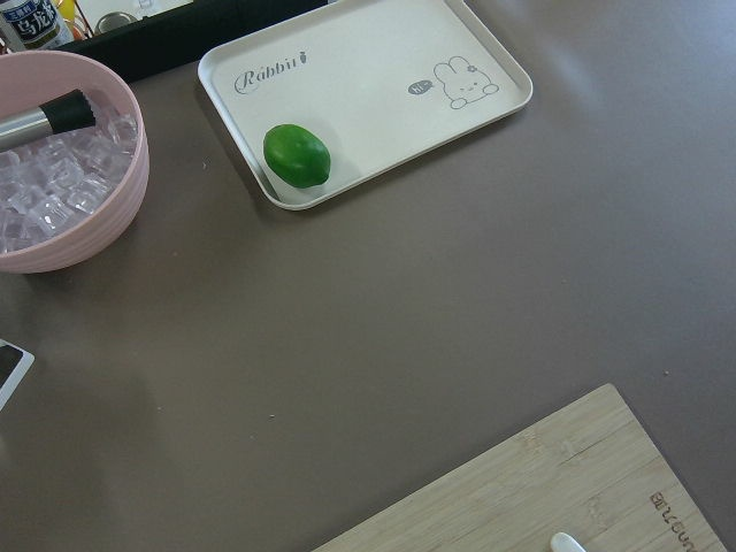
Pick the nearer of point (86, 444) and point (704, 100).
point (86, 444)
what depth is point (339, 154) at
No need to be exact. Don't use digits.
twenty inches
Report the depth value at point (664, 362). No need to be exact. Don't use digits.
eighteen inches
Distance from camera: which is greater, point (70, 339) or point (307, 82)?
point (307, 82)
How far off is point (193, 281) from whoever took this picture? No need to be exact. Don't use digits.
eighteen inches
